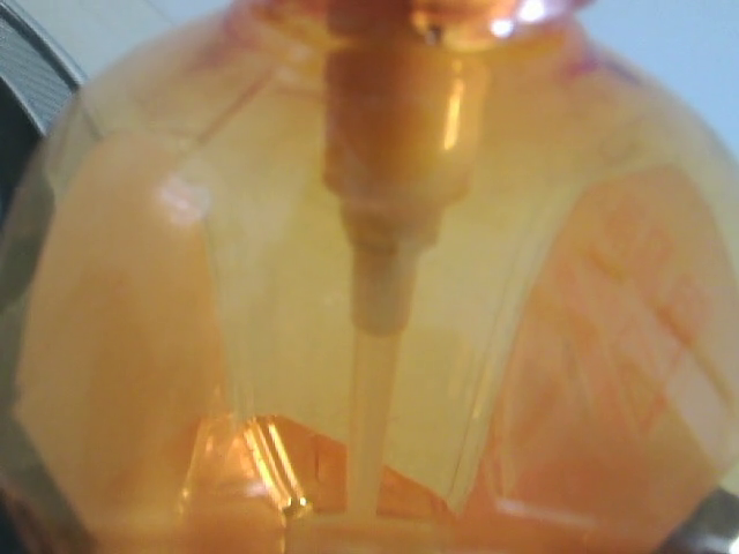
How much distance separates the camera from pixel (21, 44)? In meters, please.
I'd say 0.176m.
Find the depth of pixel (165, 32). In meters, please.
Maybe 0.350m.
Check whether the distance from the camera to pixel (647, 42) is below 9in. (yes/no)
No.
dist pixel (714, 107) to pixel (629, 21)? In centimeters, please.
It comes to 7.2cm.
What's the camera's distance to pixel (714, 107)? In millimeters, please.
Depth: 335mm.
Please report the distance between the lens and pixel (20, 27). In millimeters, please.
178mm or so.
